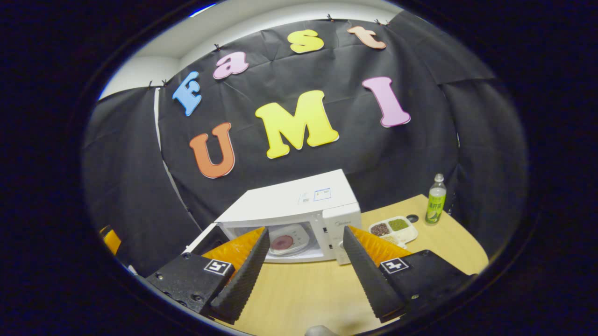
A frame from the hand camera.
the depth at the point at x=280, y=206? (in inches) Approximately 15.6 in
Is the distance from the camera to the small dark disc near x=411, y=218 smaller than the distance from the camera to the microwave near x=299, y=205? No
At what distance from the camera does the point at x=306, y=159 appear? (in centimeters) Approximately 73.4 cm
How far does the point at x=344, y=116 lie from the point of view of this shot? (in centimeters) Approximately 65.3 cm
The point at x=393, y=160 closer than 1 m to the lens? Yes
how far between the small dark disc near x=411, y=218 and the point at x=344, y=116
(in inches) Approximately 23.4 in
